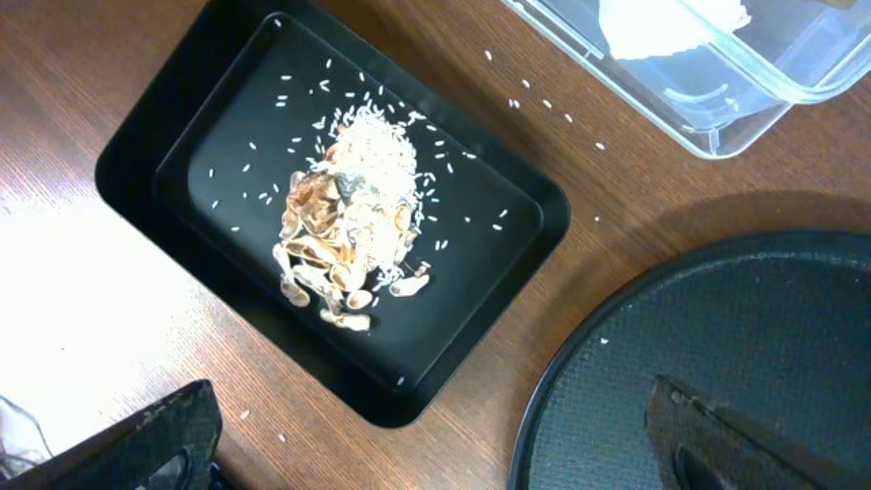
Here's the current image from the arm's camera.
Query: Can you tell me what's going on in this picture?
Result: A black rectangular tray holding a pile of white grains and brownish shell-like pieces sits on a wooden table, near a clear plastic container and a round black surface, with dark gripper fingers at the bottom edge.
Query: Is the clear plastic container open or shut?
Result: Open
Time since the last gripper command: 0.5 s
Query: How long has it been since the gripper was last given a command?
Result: It has been 0.5 s since the last gripper command.
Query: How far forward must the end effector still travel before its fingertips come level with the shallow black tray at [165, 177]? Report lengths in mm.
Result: 246
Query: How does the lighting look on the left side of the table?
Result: Very bright, with washed-out glare
